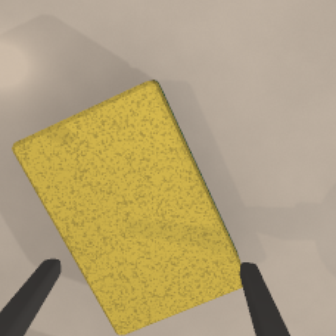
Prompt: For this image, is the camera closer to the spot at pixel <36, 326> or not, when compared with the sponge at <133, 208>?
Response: No.

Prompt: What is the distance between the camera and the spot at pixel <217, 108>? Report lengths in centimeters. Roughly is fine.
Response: Approx. 16 cm.

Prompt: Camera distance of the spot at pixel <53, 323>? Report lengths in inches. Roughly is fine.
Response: Approx. 8 in.

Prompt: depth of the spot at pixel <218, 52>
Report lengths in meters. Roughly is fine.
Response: Approx. 0.15 m.

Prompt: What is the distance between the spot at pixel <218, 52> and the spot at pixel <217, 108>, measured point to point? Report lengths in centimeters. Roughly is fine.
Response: Approx. 3 cm.

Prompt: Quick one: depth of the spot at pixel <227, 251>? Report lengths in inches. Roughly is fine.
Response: Approx. 6 in.

